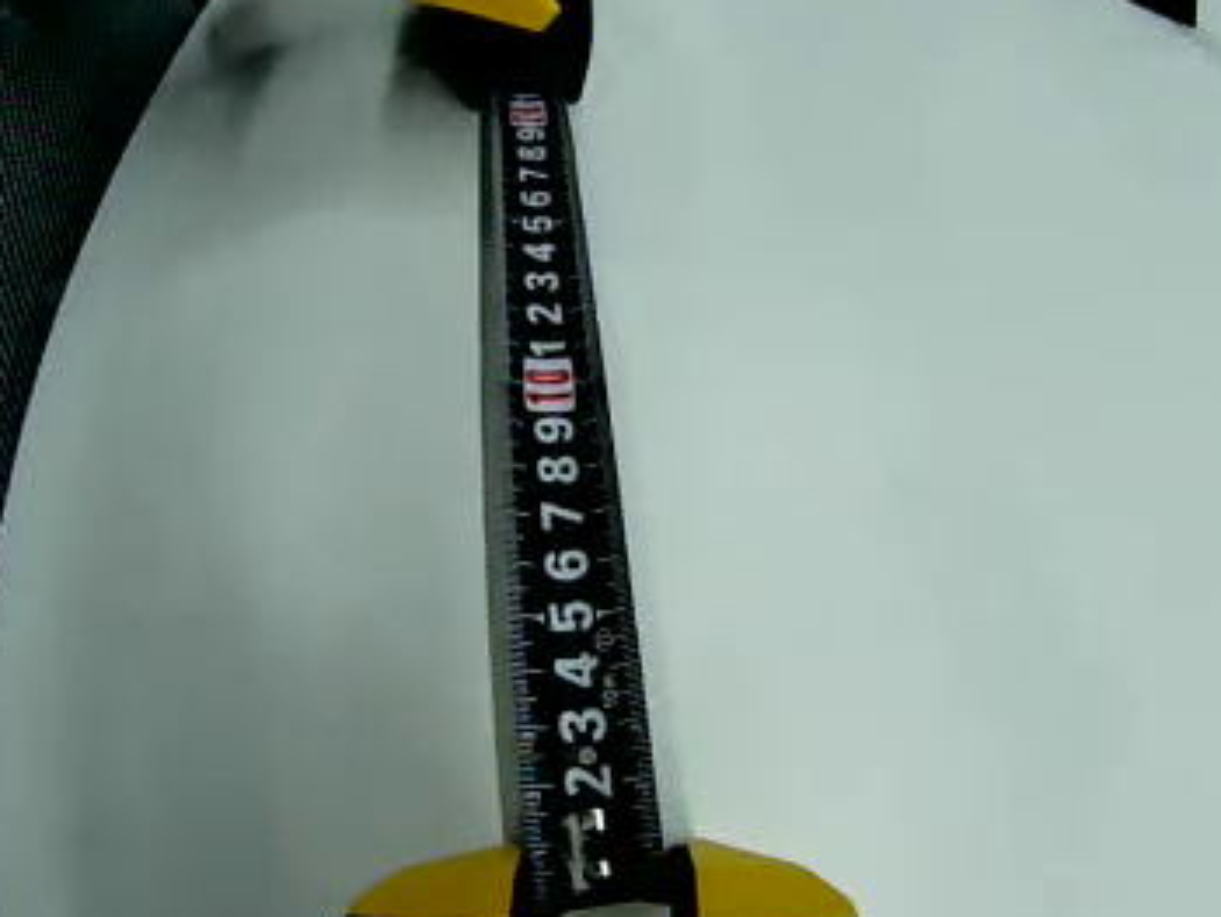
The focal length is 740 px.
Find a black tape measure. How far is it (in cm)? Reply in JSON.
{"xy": [570, 650], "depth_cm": 12.5}
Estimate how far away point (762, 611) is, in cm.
14.3
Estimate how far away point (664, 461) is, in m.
0.158
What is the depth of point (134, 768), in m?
0.126
